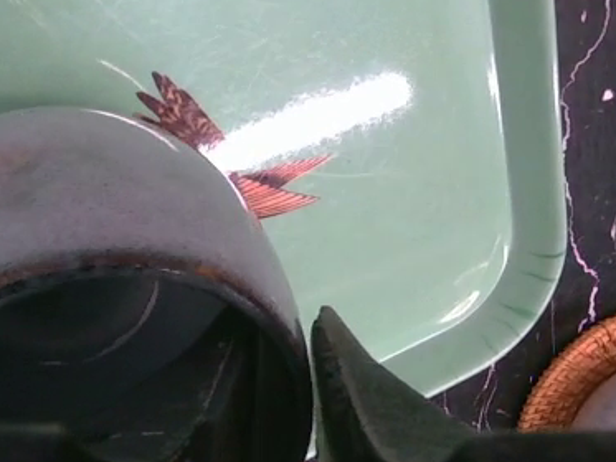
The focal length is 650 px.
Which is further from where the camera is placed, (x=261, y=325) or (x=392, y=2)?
(x=392, y=2)

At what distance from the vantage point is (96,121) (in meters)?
0.134

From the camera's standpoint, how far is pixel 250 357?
0.117 metres

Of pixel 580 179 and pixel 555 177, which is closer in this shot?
pixel 555 177

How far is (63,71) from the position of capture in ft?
0.530

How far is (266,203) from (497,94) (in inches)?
3.37

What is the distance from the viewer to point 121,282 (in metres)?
0.182

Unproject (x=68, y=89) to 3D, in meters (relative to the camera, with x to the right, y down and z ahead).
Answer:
(-0.061, -0.036, 0.164)

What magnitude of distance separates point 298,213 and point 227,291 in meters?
0.104

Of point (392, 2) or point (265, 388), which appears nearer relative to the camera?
point (265, 388)

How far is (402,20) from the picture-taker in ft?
0.631

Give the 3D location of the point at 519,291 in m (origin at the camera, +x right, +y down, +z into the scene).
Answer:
(0.080, 0.023, 0.247)

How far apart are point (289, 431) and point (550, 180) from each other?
14.3cm

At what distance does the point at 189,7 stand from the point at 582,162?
0.161 metres

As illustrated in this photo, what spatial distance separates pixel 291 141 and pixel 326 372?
0.354ft

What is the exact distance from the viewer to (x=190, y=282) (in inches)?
3.96

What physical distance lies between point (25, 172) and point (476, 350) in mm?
186

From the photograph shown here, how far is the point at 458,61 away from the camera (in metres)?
0.206

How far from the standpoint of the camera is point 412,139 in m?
0.211

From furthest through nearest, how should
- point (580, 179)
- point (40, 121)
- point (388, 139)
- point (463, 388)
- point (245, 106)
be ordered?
point (463, 388) > point (580, 179) > point (388, 139) > point (245, 106) > point (40, 121)

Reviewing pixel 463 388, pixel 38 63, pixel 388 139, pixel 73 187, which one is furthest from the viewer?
pixel 463 388

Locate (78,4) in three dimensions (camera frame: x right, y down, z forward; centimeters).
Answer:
(-5.7, -5.6, 15.7)

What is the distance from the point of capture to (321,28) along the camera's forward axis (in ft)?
0.602
